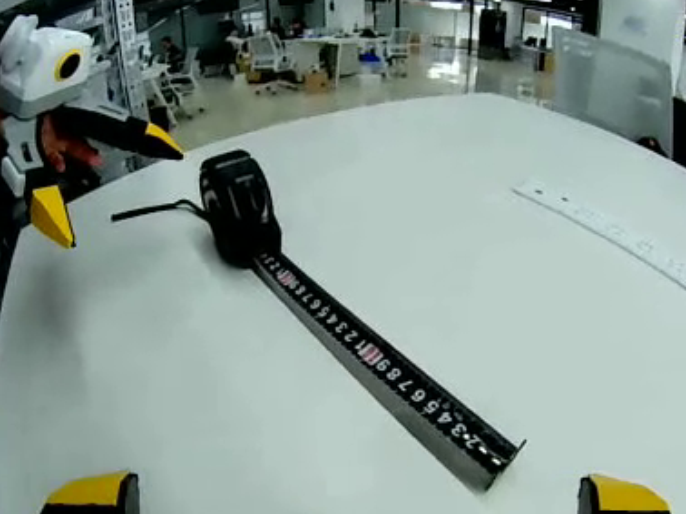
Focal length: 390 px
- measured distance the case at (242,206) to the blade at (385,364): 0.165 meters.
- depth reading for the blade at (385,364): 0.214 meters.
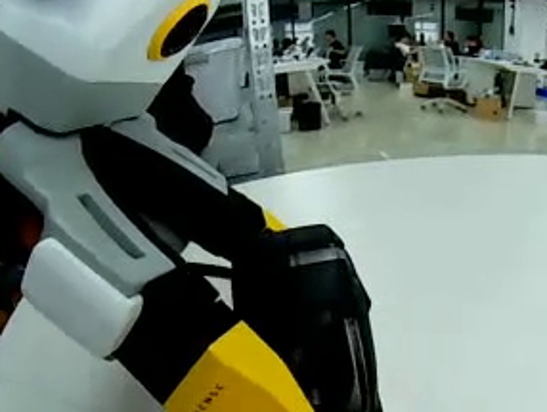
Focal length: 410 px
- measured distance the stapler at (324,365) to the surface at (322,92): 4.633 meters.
- depth reading for the stapler at (324,365): 0.114 meters.
